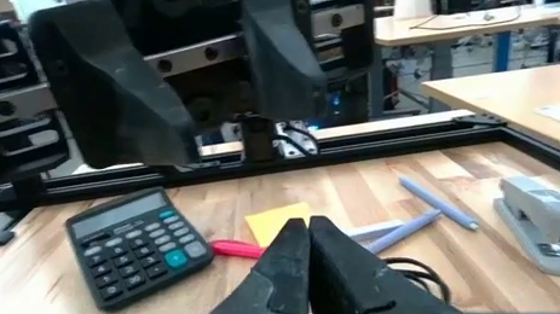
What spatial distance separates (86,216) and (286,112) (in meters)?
0.377

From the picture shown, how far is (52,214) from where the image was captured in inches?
21.60

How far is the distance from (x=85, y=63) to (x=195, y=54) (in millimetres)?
47

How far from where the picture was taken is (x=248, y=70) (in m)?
0.176

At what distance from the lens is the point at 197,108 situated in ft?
0.578

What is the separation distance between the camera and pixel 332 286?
74 millimetres

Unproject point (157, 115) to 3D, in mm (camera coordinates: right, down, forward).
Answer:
(-33, -11, 105)

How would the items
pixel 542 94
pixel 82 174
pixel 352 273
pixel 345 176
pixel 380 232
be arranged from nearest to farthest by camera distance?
pixel 352 273 < pixel 380 232 < pixel 345 176 < pixel 82 174 < pixel 542 94

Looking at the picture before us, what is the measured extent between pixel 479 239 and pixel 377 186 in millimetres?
151

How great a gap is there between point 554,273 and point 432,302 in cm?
33.1

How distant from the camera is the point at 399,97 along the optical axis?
11.816 feet

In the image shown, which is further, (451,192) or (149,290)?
(451,192)

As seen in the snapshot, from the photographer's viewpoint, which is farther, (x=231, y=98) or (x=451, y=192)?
(x=451, y=192)

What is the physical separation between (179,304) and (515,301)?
27.0 cm

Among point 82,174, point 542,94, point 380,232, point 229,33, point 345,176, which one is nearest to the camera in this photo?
point 229,33

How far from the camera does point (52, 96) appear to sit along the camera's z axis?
146 millimetres

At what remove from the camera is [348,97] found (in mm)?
2674

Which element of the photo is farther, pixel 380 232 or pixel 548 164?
pixel 548 164

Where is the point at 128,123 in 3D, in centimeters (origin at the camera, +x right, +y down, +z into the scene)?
(-5.1, -1.1, 13.1)

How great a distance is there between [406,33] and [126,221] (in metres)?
1.806

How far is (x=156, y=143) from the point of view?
4.60 inches

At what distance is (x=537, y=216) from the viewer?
0.343m

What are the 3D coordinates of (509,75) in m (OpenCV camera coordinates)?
(0.572, -0.203, 0.998)
